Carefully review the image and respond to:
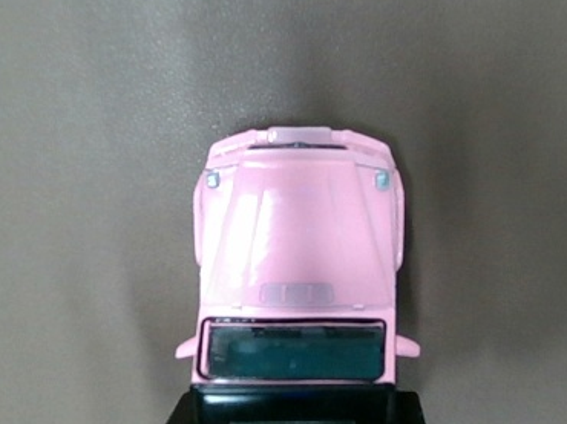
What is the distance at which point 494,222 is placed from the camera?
0.517ft

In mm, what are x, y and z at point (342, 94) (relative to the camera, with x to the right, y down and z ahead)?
(16, -31, 154)

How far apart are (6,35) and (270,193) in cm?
8.5

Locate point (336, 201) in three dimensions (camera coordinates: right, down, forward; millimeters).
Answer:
(12, -2, 132)

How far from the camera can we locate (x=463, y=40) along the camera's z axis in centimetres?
14.9

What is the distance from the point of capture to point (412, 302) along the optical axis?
0.540ft

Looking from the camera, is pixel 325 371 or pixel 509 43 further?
pixel 509 43

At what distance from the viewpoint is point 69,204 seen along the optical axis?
0.17 meters

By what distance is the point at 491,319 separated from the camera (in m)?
0.16

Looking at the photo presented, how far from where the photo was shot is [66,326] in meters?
0.17

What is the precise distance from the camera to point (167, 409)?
178 mm

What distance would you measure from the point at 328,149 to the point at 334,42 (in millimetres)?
35

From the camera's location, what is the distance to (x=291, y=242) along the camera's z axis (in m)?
0.13

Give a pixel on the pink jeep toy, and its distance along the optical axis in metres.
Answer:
(301, 260), 0.131 metres

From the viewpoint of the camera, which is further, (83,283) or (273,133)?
(83,283)

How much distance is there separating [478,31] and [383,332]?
0.08 meters

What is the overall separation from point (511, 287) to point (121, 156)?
0.11 metres

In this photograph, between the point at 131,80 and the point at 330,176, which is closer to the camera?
the point at 330,176
